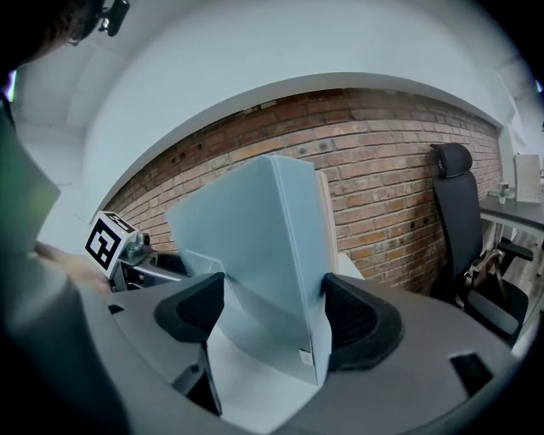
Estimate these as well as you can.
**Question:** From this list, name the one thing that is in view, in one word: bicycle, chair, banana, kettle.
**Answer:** Chair

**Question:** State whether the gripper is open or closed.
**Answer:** Partly open, around an object

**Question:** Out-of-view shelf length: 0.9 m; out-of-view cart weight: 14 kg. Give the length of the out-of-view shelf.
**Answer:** The out-of-view shelf is 0.9 m long.

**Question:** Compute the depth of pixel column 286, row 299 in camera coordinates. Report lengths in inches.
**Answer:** 2.5

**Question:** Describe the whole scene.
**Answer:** A gripper with two black fingers is around a pale blue, box-like or folder-like object in an indoor room. Behind it is a brick wall set into a white wall, with a black office chair and a desk on the right. On the left, a white cube with a black square marker sits near some other equipment.

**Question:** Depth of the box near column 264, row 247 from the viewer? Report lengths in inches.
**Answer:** 2.4

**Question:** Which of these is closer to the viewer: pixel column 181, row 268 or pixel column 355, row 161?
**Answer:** pixel column 181, row 268

